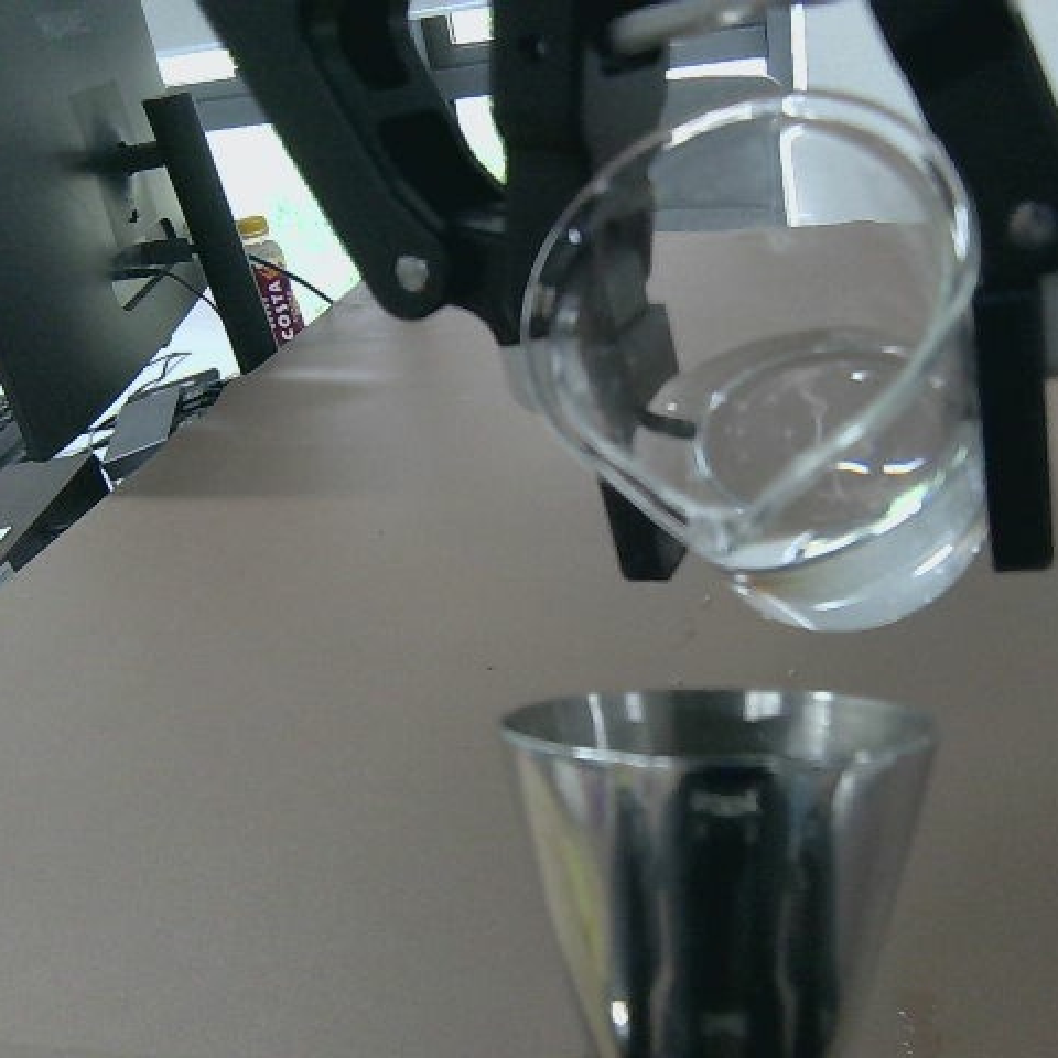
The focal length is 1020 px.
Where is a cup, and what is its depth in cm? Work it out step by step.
Position in the image: (750, 329)
Opposite edges: (526, 369), (971, 357)
Apparent size = sqrt((971 - 526)^2 + (369 - 357)^2) = 445 px
Physical size: about 5.9 cm
Distance = focal length * physical size / apparent size = 1020 * 5.9 / 445 = 13.5 cm
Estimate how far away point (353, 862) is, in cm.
40.4
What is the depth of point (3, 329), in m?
0.686
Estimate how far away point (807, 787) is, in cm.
13.9
